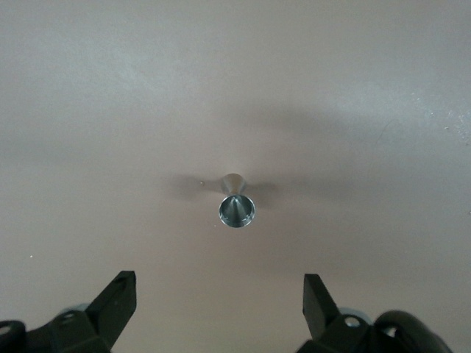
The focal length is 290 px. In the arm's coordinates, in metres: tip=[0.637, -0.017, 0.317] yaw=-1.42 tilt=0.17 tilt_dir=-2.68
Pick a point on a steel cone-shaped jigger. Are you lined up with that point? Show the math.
Steel cone-shaped jigger: pixel (238, 207)
Going straight down, the gripper lands at: (221, 169)
Error right in the picture: about 0.021 m
Error up in the picture: about -0.033 m
Picture right, in the arm's axes = (cos(yaw), sin(yaw)) = (cos(-1.42), sin(-1.42)) = (0.150, -0.989)
Picture up, in the arm's axes = (-sin(yaw), cos(yaw)) = (0.989, 0.150)
Move = error right * picture right + error up * picture up = 0.021 * (0.150, -0.989) + (-0.033) * (0.989, 0.150) = (-0.029, -0.026) m
New position = tip + move = (0.637, -0.017) + (-0.029, -0.026) = (0.608, -0.043) m
Length of the move = sqrt((-0.029)^2 + (-0.026)^2) = 0.039 m
Lined up (within 0.02 m)? 0.039 >= 0.02, so no
